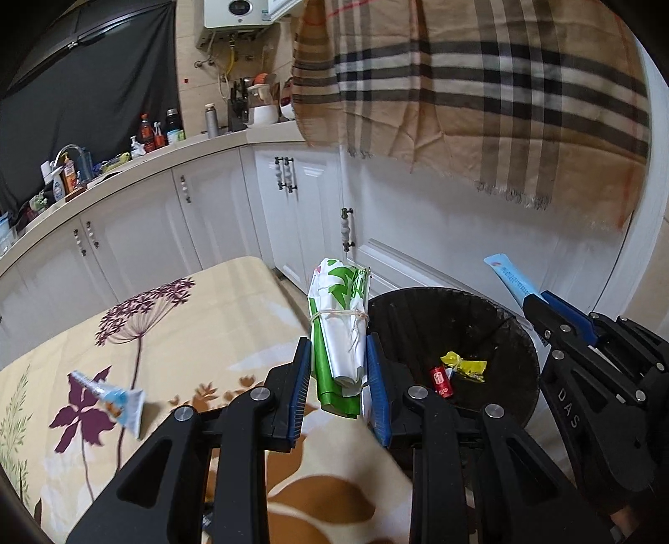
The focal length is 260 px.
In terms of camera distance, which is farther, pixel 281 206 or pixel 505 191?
pixel 281 206

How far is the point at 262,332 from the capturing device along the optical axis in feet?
0.743

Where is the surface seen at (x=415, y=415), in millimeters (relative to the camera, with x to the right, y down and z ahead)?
(24, 42, 70)

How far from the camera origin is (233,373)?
191mm

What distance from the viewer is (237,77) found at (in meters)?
1.072

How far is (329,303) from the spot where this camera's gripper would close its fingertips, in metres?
0.024

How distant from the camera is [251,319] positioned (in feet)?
0.794

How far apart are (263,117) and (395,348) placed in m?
1.165

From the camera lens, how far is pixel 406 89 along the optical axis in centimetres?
28.5

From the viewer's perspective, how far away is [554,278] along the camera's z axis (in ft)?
0.925

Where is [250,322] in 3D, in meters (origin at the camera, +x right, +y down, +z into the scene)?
(-0.085, 0.041, 0.238)

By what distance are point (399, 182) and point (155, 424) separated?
514 millimetres

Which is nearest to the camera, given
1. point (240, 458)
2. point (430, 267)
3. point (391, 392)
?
point (240, 458)

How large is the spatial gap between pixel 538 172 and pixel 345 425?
0.331 metres

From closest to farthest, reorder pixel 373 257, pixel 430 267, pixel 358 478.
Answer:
pixel 358 478 → pixel 430 267 → pixel 373 257

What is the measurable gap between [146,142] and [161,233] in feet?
2.407

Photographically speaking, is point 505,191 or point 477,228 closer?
point 505,191

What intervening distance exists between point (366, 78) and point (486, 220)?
307 mm

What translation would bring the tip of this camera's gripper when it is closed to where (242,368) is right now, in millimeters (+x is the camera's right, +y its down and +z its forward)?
(-79, 38, 64)

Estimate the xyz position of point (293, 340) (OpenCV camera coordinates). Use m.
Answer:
(-0.038, 0.052, 0.216)

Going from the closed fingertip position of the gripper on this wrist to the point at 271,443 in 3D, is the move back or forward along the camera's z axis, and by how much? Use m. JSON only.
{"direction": "back", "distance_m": 0.067}

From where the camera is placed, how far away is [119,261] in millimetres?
759

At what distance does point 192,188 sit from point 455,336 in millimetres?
1017

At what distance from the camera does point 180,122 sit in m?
1.080

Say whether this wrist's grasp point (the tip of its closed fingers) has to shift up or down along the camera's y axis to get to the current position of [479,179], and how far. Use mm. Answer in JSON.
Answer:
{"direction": "up", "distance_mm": 169}

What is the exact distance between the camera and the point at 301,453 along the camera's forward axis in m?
0.138

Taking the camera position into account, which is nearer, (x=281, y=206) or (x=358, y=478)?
(x=358, y=478)
